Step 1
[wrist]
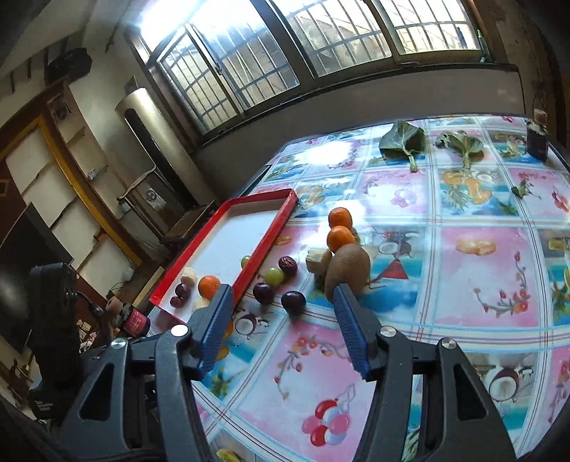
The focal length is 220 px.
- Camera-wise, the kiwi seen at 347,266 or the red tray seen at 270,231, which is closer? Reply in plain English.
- Looking at the kiwi seen at 347,266 and the red tray seen at 270,231, what sits nearer the lens is the kiwi.
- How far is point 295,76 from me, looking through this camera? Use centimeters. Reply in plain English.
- From the lens, point 295,76 is about 124.9 centimeters away.
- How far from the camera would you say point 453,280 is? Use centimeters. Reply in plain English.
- Point 453,280 lies at roughly 16.1 centimeters from the camera.
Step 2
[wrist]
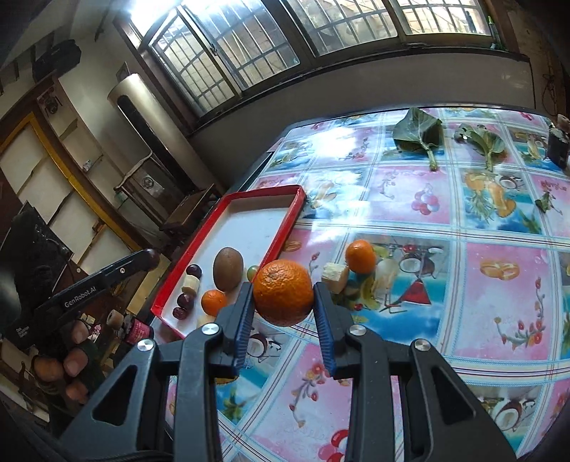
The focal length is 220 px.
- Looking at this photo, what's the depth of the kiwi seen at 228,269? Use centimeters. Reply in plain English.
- From where the picture was taken, the kiwi seen at 228,269 is about 28.2 centimeters away.
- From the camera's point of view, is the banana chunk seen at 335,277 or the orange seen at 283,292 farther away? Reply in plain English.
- When the orange seen at 283,292 and the banana chunk seen at 335,277 are compared by camera distance, the farther is the banana chunk.
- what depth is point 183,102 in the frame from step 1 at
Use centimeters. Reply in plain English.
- The distance from the camera to point 183,102 in the frame from step 1 comes out to 170.0 centimeters.
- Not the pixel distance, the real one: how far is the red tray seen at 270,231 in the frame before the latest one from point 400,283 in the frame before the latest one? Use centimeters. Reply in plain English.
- Between the red tray seen at 270,231 in the frame before the latest one and point 400,283 in the frame before the latest one, the distance is 19.4 centimeters.
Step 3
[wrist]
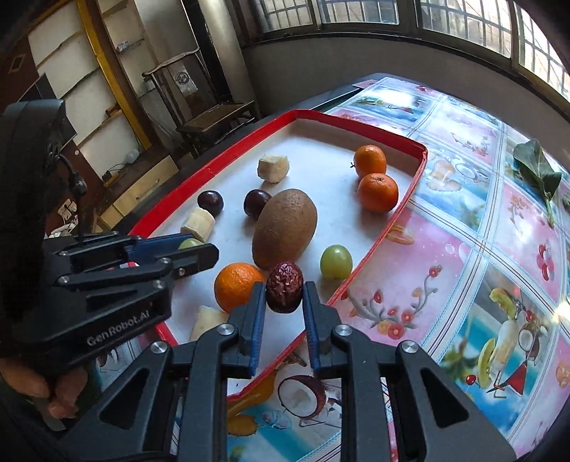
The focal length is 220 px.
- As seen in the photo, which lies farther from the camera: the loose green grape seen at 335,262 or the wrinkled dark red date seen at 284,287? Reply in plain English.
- Of the loose green grape seen at 335,262 and the wrinkled dark red date seen at 284,287, the more distant from the viewpoint is the loose green grape.
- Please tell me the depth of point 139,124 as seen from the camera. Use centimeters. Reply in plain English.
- The depth at point 139,124 is 132.9 centimeters.
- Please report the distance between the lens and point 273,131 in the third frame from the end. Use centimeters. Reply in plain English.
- Relative to the camera, point 273,131 in the third frame from the end sits at a depth of 141.1 centimeters.
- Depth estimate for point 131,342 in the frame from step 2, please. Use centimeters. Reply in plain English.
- The distance from the camera to point 131,342 in the frame from step 2 comes out to 27.6 centimeters.
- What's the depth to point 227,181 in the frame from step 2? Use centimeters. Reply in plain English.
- Point 227,181 in the frame from step 2 has a depth from the camera of 209.5 centimeters.
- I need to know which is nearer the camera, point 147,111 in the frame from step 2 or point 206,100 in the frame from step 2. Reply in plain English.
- Of point 147,111 in the frame from step 2 and point 206,100 in the frame from step 2, the one in front from the camera's view is point 147,111 in the frame from step 2.
